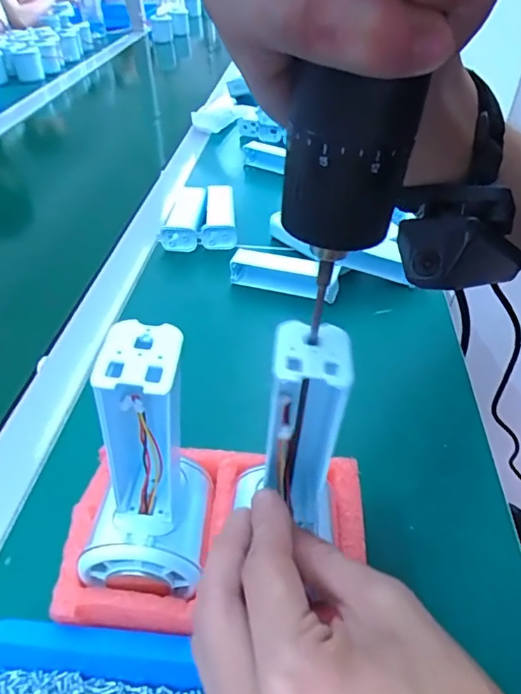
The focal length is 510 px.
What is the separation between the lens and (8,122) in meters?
1.003

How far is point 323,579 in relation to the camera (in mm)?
175

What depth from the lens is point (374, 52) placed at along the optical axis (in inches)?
3.93

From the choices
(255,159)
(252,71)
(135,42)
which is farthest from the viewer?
(135,42)

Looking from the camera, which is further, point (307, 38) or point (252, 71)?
point (252, 71)

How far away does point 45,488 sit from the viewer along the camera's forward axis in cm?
33.4

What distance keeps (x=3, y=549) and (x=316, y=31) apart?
0.314 m

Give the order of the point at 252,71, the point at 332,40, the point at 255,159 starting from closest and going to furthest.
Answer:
the point at 332,40
the point at 252,71
the point at 255,159

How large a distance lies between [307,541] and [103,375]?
0.097 metres

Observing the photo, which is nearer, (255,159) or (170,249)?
(170,249)

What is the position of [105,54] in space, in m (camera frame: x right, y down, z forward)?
(-0.465, -0.876, 1.515)

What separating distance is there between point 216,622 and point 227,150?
0.770 meters

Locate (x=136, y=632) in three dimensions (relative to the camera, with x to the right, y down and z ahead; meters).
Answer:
(-0.056, 0.131, 0.231)

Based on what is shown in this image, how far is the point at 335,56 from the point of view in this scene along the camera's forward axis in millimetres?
102

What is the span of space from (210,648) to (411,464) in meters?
0.196

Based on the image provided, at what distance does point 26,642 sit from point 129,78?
1938mm

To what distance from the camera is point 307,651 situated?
0.135 m

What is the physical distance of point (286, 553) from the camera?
0.167 metres

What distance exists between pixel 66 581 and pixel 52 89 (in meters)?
1.223

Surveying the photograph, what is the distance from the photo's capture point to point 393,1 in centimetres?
9.5

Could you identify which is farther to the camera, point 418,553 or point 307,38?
point 418,553

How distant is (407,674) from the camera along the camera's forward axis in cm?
14.0

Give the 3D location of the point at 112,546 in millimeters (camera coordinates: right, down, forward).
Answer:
(-64, 86, 219)
